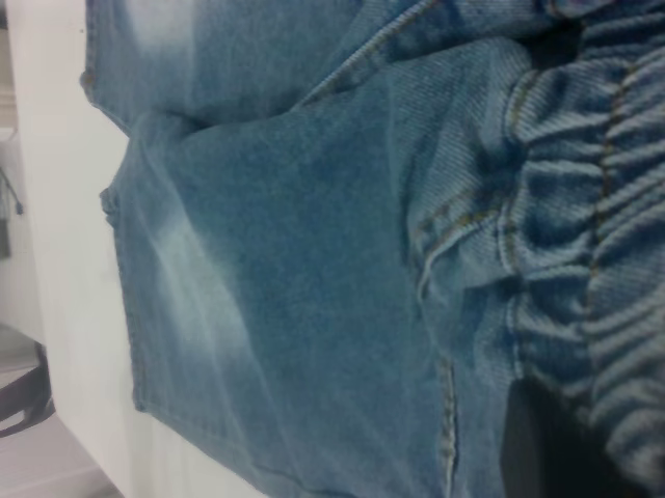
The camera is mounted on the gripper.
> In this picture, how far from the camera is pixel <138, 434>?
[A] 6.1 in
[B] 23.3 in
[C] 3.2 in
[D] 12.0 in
[B] 23.3 in
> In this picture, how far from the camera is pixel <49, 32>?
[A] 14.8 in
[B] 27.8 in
[B] 27.8 in
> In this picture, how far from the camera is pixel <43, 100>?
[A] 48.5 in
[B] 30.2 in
[B] 30.2 in
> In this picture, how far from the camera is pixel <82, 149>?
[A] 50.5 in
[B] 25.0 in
[B] 25.0 in
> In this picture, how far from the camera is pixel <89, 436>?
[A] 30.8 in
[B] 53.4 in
[A] 30.8 in
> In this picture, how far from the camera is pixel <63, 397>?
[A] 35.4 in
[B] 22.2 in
[A] 35.4 in
